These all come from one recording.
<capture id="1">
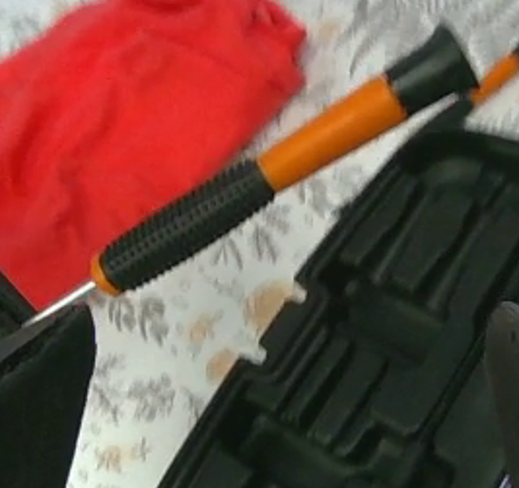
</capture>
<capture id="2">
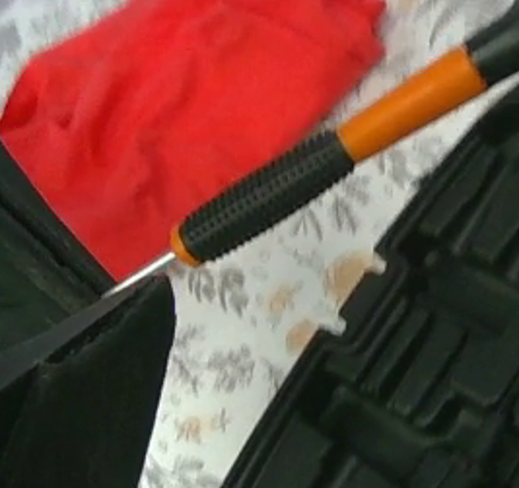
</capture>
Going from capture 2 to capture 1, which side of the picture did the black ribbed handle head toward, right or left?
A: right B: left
B: left

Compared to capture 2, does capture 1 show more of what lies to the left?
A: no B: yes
A: no

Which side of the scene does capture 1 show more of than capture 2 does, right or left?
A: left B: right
B: right

